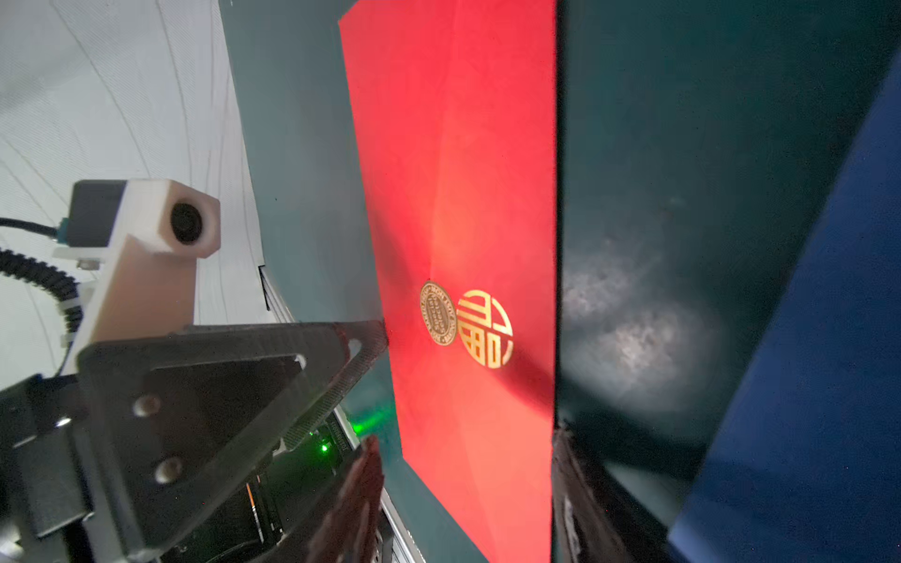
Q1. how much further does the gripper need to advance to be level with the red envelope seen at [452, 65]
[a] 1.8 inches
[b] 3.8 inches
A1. [a]

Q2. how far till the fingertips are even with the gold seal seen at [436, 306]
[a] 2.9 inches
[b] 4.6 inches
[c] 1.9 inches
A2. [c]

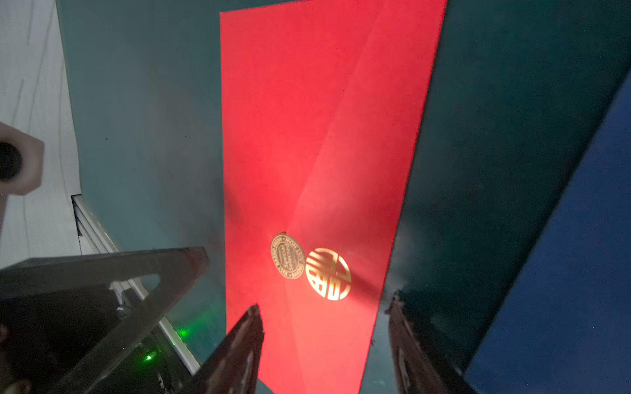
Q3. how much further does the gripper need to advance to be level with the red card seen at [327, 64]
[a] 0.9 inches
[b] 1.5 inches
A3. [b]

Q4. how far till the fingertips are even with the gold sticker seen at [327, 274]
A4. 0.7 inches.

